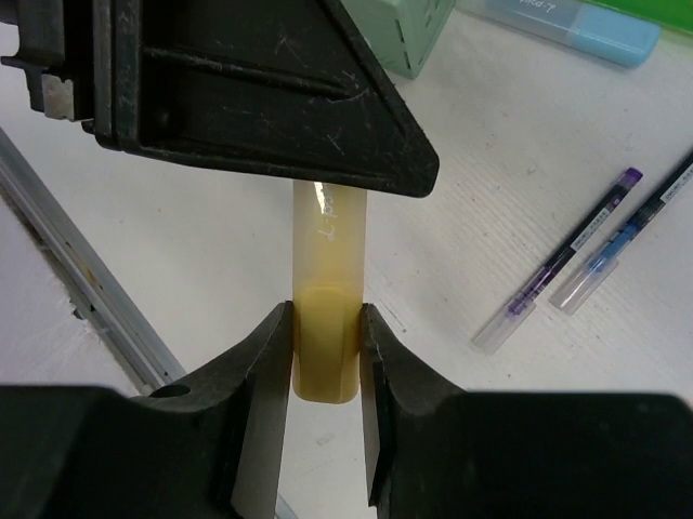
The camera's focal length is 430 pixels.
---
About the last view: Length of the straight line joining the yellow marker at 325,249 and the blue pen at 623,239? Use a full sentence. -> The estimated distance from the blue pen at 623,239 to the yellow marker at 325,249 is 209 mm.
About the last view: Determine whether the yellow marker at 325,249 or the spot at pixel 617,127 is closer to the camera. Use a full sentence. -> When the yellow marker at 325,249 and the spot at pixel 617,127 are compared by distance to the camera, the closer is the yellow marker at 325,249.
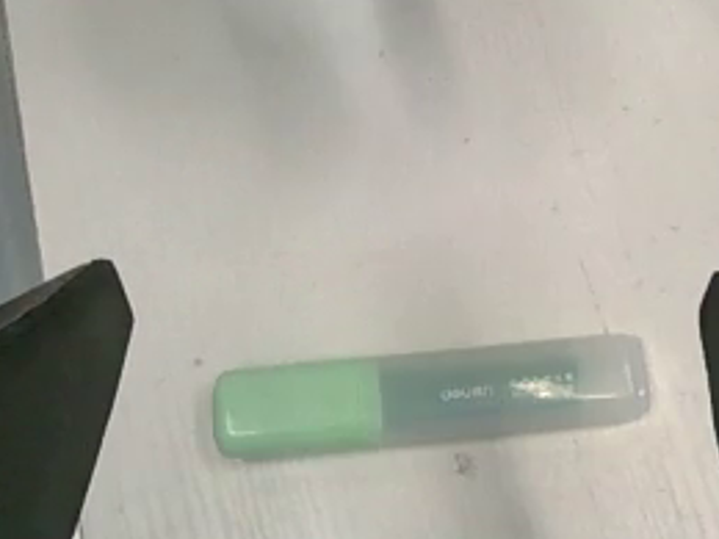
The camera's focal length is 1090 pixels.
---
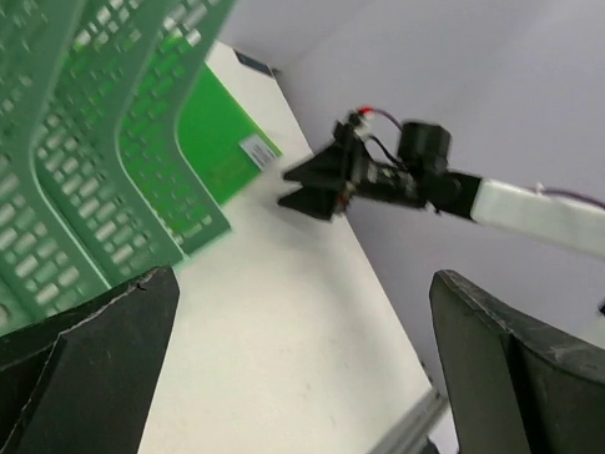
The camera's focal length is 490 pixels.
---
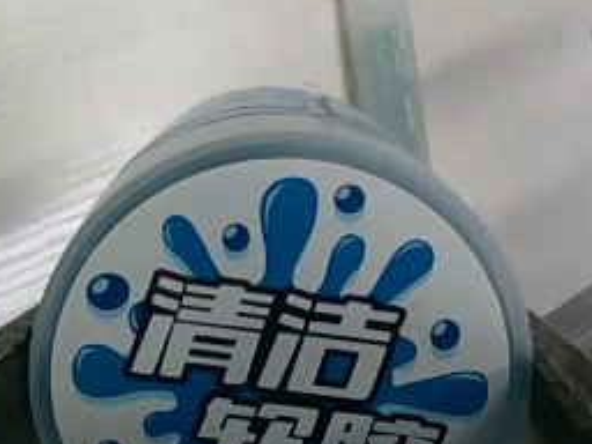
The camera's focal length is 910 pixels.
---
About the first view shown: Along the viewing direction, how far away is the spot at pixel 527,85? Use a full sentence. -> As far as I can tell, the spot at pixel 527,85 is 267 mm from the camera.
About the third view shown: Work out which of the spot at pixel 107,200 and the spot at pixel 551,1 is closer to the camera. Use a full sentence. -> When the spot at pixel 107,200 and the spot at pixel 551,1 are compared by distance to the camera, the closer is the spot at pixel 107,200.
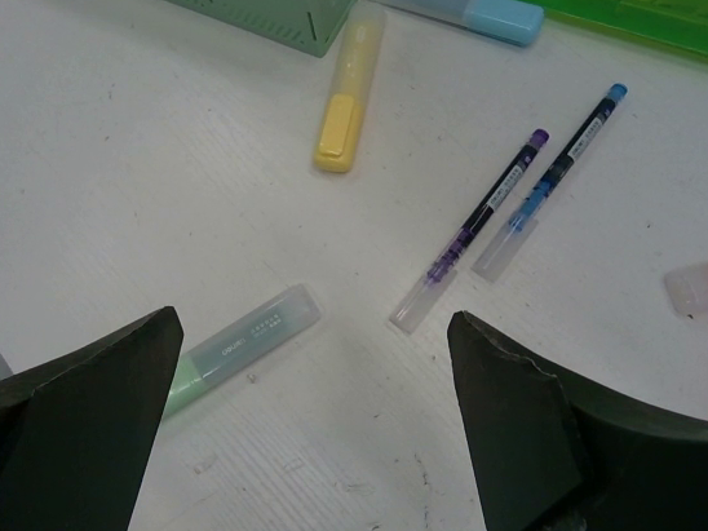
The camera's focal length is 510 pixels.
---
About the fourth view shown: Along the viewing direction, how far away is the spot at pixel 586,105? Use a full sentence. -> Measured from the camera, the spot at pixel 586,105 is 385 mm away.
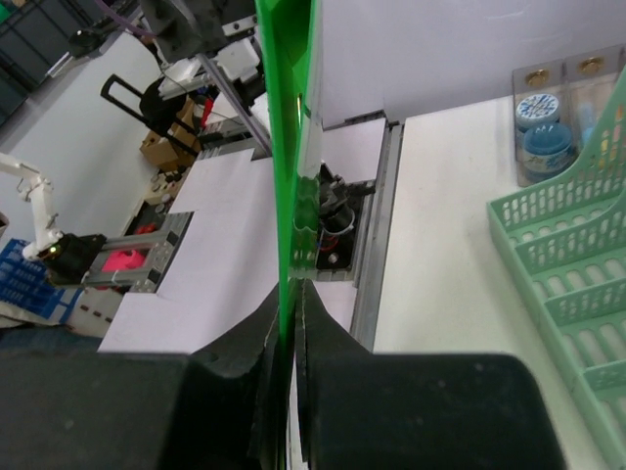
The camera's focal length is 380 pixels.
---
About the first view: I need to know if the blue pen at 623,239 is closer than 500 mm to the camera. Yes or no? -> Yes.
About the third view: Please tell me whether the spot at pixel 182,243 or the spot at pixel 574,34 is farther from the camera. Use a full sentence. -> In terms of distance to the camera, between the spot at pixel 182,243 and the spot at pixel 574,34 the larger belongs to the spot at pixel 574,34.
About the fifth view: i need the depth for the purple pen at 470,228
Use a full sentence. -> Along the camera's viewing axis, the purple pen at 470,228 is 285 mm out.
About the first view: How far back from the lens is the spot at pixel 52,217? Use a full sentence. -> From where the picture was taken, the spot at pixel 52,217 is about 369 mm away.
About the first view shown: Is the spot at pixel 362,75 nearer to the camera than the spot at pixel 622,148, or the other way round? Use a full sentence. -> Between the spot at pixel 622,148 and the spot at pixel 362,75, the one that comes first in depth is the spot at pixel 362,75.
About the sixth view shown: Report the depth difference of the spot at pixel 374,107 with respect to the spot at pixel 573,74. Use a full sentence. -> The depth of the spot at pixel 374,107 minus the depth of the spot at pixel 573,74 comes out to 214 mm.
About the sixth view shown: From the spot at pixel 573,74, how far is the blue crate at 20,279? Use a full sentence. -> A string stretched from the spot at pixel 573,74 to the blue crate at 20,279 would measure 2102 mm.
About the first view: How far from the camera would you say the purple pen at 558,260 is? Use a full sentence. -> The purple pen at 558,260 lies at roughly 259 mm from the camera.
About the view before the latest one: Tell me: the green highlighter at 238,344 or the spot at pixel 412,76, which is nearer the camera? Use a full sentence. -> The nearer to the camera, of the green highlighter at 238,344 and the spot at pixel 412,76, is the green highlighter at 238,344.
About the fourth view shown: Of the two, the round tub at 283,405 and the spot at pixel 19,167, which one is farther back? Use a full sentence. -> Between the round tub at 283,405 and the spot at pixel 19,167, the more distant from the lens is the spot at pixel 19,167.
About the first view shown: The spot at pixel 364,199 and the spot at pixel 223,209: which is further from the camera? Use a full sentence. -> When the spot at pixel 364,199 and the spot at pixel 223,209 are compared by camera distance, the farther is the spot at pixel 223,209.
